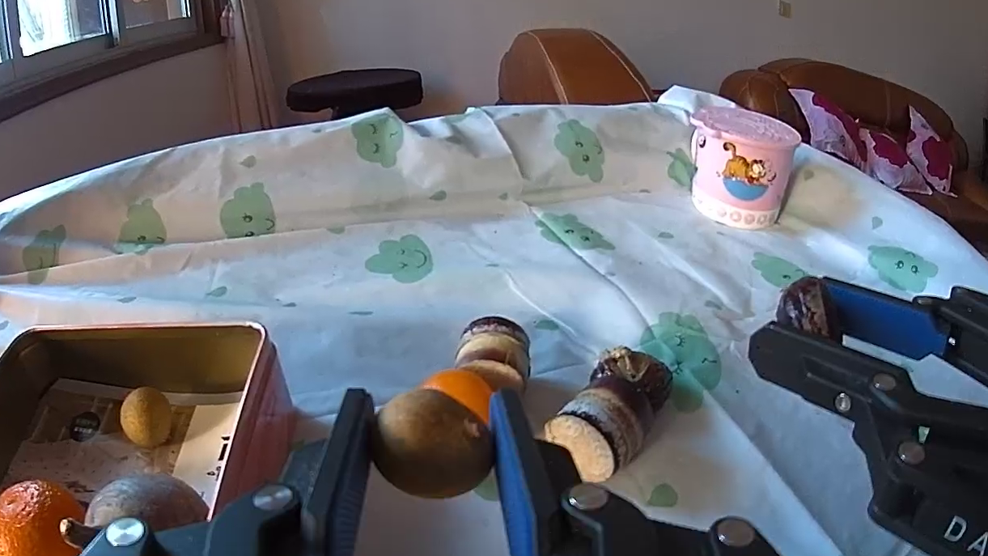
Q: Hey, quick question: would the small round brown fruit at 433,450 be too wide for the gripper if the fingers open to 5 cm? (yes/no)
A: no
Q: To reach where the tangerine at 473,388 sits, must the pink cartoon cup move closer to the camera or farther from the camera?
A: closer
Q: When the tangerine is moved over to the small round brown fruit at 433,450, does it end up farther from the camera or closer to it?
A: closer
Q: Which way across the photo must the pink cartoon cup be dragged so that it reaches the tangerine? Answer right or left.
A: left
